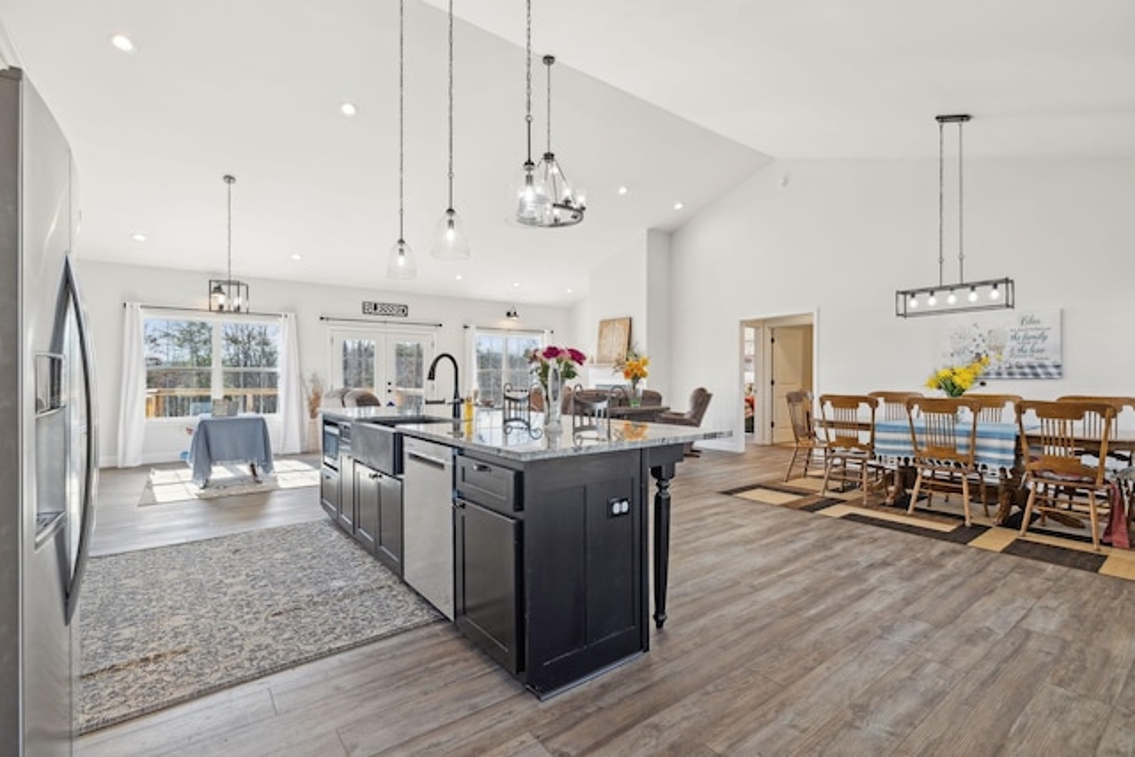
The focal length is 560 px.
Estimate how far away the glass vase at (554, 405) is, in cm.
264.1
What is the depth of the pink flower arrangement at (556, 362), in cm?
269.9
